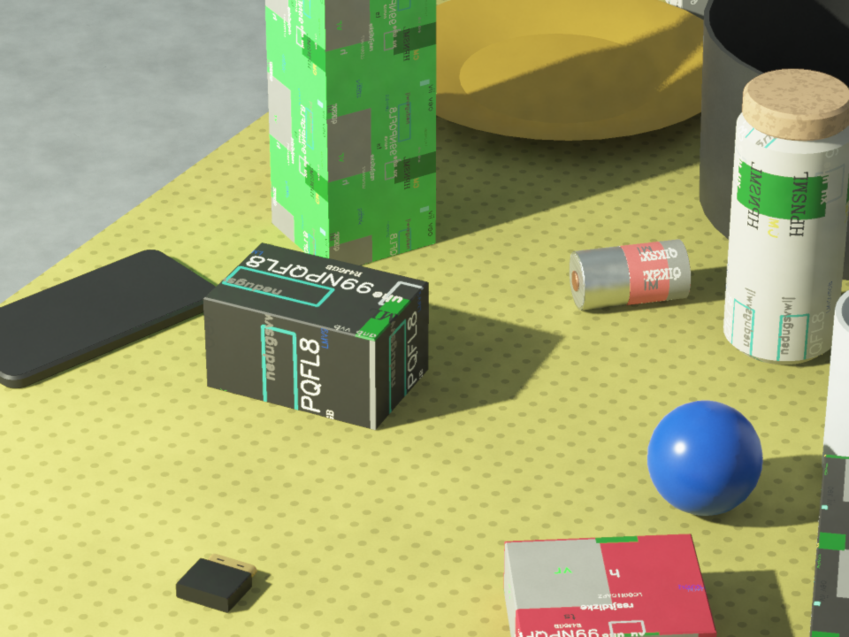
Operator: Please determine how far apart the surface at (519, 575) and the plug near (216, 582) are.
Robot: About 0.5 feet
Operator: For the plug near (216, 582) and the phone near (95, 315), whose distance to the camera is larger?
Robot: The phone
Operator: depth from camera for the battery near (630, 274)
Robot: About 5.2 feet
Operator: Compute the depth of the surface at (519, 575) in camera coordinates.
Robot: About 4.4 feet
